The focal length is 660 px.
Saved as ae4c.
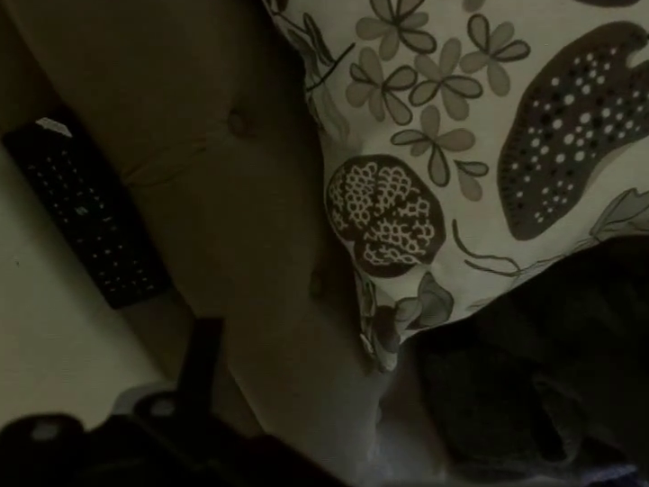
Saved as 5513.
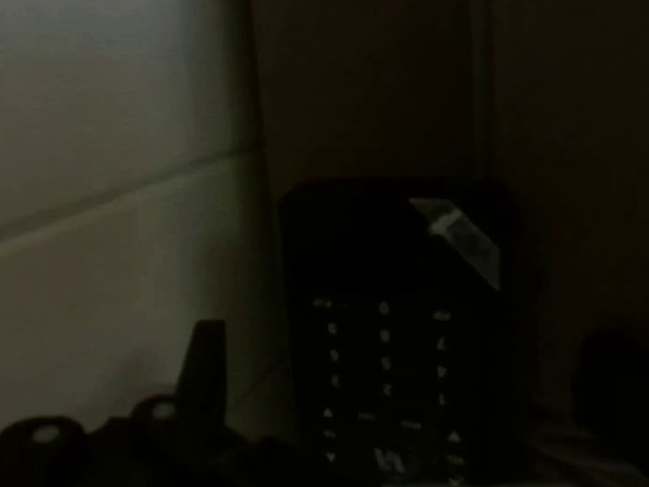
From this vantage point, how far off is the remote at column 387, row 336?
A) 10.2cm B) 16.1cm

B) 16.1cm

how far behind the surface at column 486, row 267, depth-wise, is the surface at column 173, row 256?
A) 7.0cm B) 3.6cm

B) 3.6cm

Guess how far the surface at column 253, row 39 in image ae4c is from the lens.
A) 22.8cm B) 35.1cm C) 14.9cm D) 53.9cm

D) 53.9cm

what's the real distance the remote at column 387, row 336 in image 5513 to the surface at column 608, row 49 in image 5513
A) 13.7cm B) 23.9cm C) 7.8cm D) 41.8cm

C) 7.8cm

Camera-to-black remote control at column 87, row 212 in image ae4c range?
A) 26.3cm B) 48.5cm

B) 48.5cm

